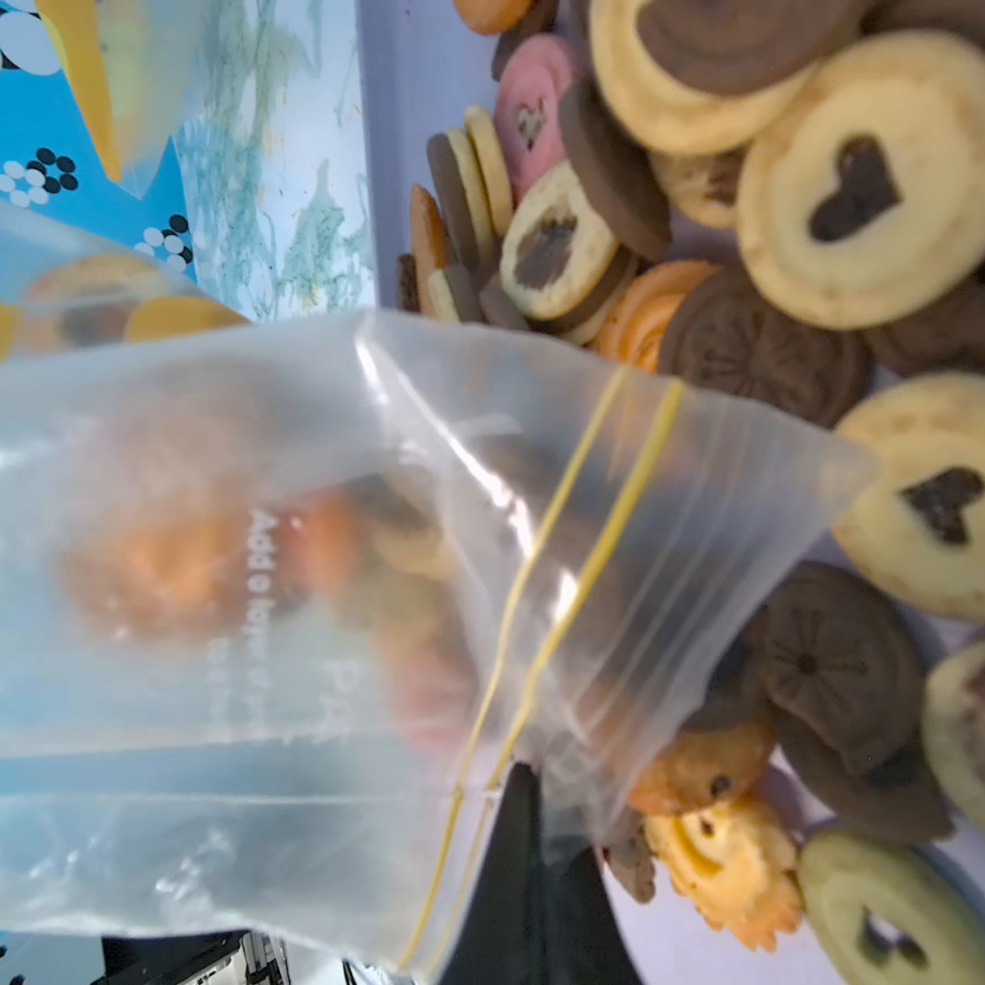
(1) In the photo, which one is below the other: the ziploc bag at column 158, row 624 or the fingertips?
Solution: the fingertips
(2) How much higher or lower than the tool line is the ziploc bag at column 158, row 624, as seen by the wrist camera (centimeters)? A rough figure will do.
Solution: up 3 centimeters
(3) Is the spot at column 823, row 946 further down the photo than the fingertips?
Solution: yes
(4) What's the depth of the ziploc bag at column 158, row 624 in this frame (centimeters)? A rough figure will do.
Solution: 8 centimeters
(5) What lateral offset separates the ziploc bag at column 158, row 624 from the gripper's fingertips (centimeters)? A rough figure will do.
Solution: left 5 centimeters
